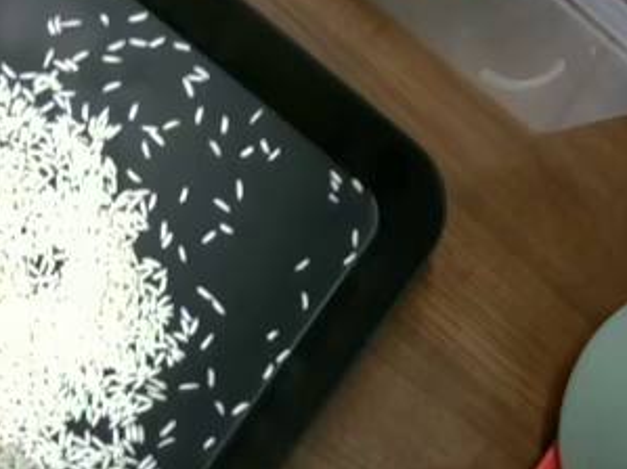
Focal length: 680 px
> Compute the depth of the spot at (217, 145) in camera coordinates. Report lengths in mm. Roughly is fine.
250 mm
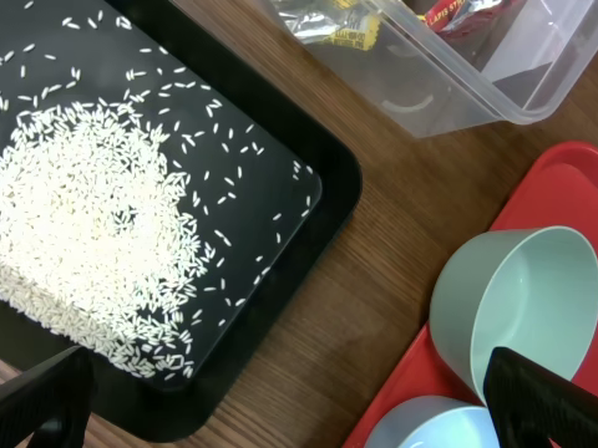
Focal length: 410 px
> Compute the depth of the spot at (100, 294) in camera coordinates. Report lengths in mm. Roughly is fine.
227 mm
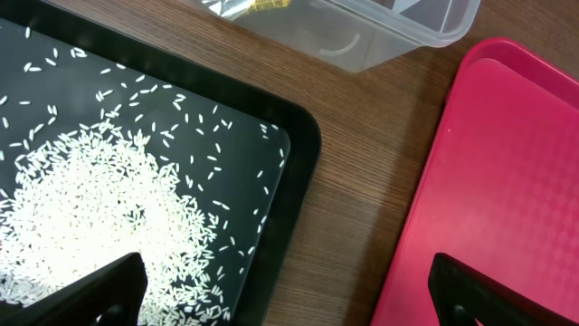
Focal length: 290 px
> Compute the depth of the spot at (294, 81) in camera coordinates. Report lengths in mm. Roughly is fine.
229 mm
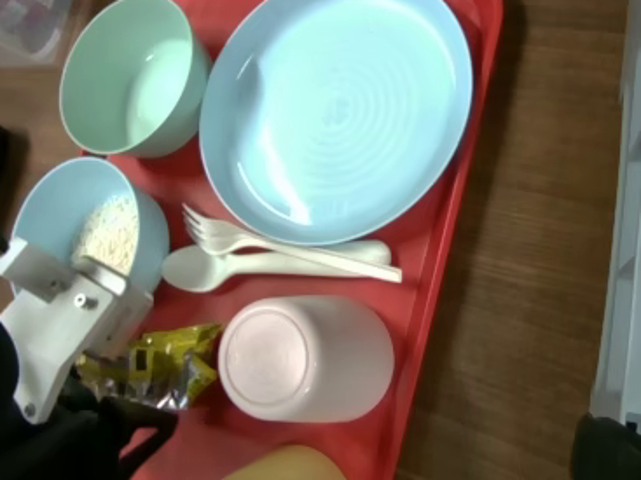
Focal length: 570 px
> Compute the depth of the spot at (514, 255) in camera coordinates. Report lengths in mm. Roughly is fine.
312 mm
